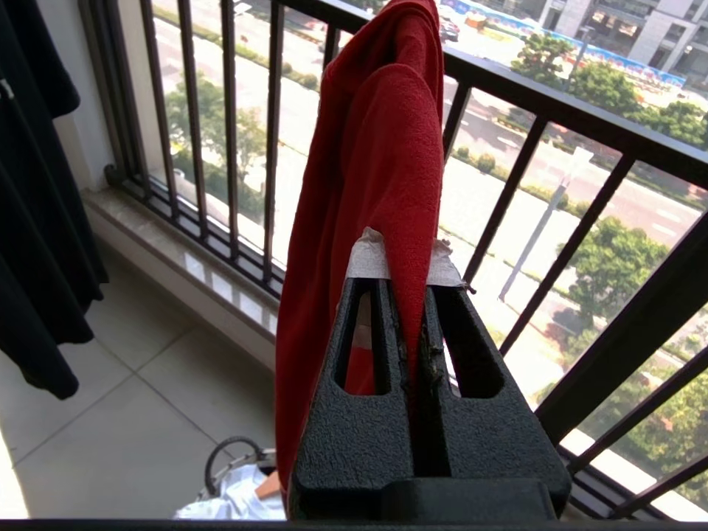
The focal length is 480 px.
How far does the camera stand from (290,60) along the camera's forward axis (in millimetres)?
936

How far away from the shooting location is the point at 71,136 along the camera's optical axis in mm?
1421

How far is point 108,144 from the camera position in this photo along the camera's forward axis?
59.59 inches

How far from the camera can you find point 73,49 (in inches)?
50.42

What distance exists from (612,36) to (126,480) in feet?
4.679

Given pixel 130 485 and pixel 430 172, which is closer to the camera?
pixel 430 172

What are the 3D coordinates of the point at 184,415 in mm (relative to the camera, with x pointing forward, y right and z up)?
(1402, -500, -442)

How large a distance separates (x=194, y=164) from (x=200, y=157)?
3.2 centimetres

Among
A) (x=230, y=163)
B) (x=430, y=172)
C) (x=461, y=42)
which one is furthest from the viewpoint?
(x=230, y=163)

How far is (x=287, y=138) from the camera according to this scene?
1.063m

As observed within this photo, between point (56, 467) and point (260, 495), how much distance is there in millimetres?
684

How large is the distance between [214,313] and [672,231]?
122.3 centimetres

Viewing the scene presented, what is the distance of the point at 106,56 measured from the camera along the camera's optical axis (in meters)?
1.297

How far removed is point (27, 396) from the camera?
138.6 cm

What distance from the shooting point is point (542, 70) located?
26.00 inches

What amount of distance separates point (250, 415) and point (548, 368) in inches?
34.10

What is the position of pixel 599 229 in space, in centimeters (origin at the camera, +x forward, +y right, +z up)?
(77.2, 40.2, 5.9)

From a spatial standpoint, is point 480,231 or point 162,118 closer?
point 480,231

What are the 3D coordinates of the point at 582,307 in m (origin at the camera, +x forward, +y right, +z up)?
(0.875, 0.424, -0.079)

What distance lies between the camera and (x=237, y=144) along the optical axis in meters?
1.175

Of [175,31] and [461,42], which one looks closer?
[461,42]

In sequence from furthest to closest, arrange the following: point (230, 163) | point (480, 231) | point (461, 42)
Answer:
1. point (230, 163)
2. point (480, 231)
3. point (461, 42)

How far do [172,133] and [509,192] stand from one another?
3.125 feet
